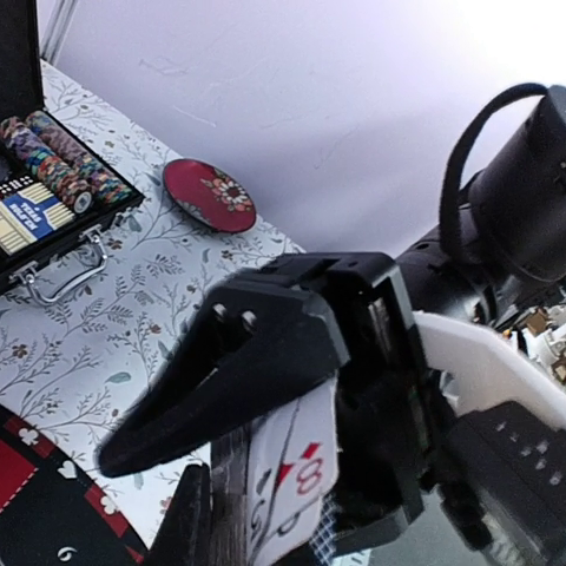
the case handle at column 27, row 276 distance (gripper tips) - 12.2 inches.
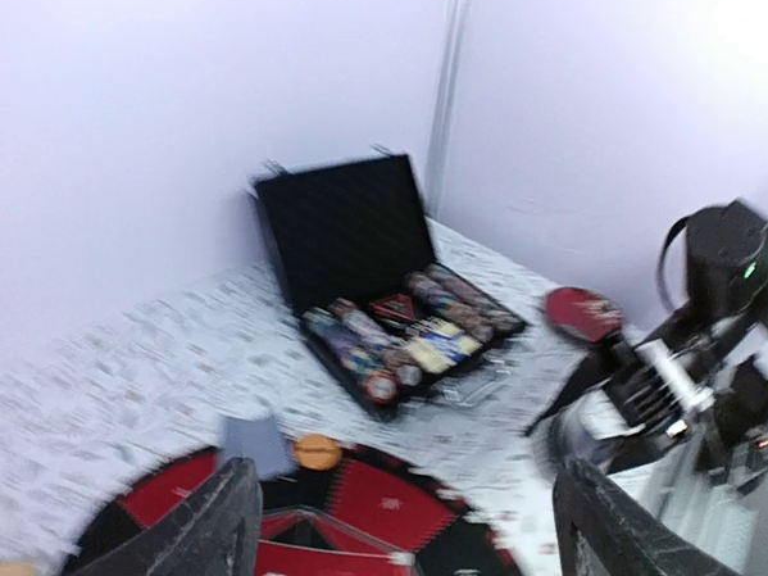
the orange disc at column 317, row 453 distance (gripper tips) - 16.0 inches.
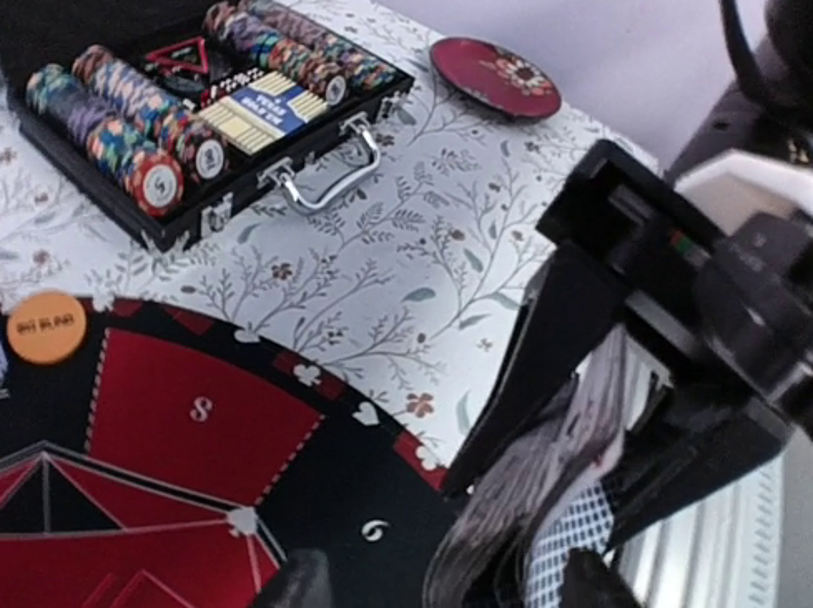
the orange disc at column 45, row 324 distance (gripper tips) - 11.2 inches.
